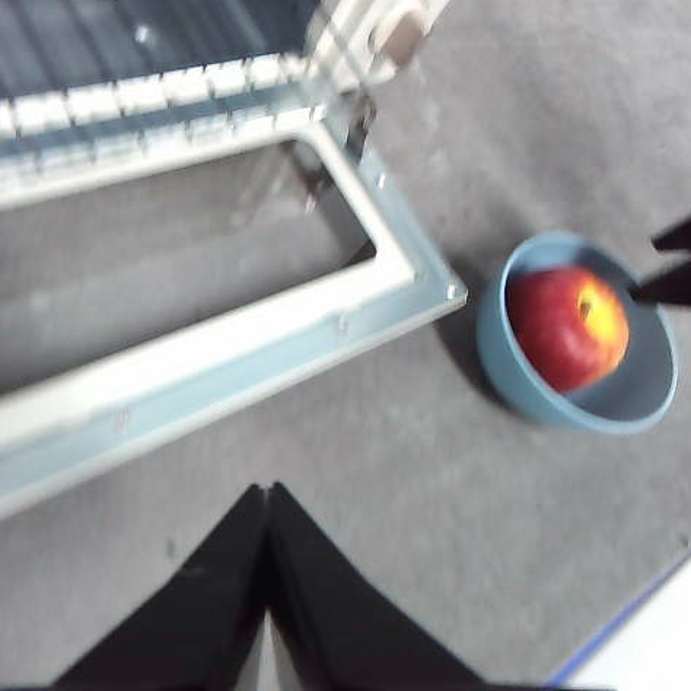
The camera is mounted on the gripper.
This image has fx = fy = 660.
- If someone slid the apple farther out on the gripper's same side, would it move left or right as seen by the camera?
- Right
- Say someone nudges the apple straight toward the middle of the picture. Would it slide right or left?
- Left
